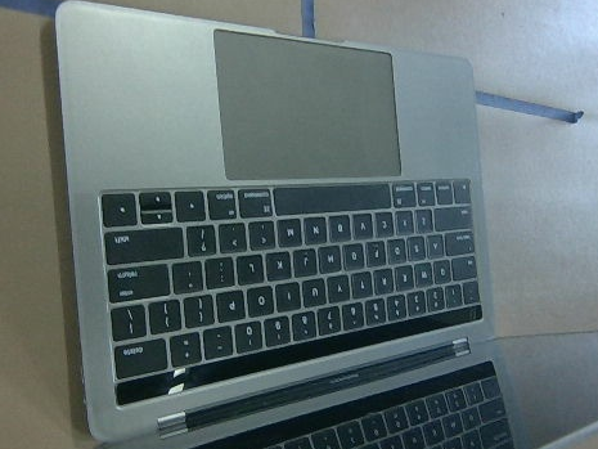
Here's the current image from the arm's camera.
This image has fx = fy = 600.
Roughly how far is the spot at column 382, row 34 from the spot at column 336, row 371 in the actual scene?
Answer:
~9.2 in
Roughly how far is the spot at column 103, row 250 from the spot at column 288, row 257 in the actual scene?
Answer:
~4.3 in
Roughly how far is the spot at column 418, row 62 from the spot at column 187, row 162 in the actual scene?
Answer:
~7.8 in
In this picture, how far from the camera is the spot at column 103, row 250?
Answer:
~11.6 in
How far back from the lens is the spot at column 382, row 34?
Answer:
~16.5 in
